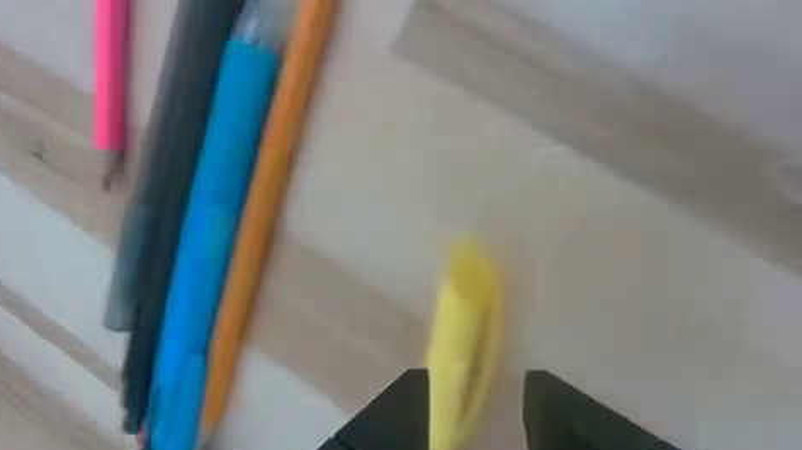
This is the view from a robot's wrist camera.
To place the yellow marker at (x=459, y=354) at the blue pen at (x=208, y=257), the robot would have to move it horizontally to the left in the image.
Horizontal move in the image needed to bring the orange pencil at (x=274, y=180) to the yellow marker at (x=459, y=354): right.
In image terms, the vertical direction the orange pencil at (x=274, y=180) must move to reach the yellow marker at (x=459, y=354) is down.
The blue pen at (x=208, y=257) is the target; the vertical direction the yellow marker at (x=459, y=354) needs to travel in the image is up.
